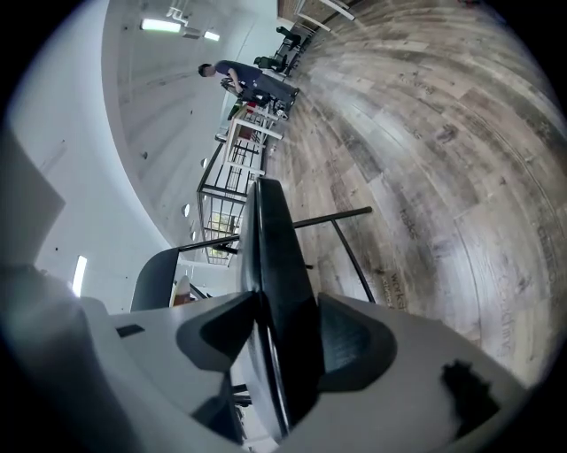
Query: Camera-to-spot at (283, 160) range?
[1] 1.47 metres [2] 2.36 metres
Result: [1] 1.47 metres
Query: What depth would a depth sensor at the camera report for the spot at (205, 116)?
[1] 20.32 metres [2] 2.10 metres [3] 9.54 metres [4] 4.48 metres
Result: [4] 4.48 metres
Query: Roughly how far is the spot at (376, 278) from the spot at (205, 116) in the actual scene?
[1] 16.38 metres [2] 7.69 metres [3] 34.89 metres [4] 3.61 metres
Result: [2] 7.69 metres
